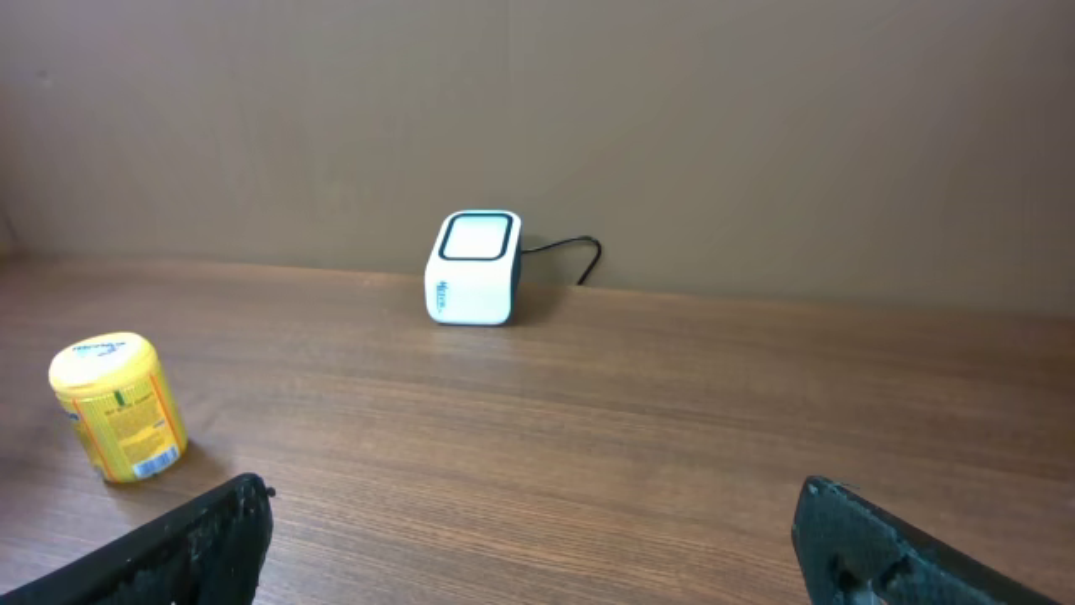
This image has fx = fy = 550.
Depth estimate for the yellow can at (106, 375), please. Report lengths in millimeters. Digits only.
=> 336
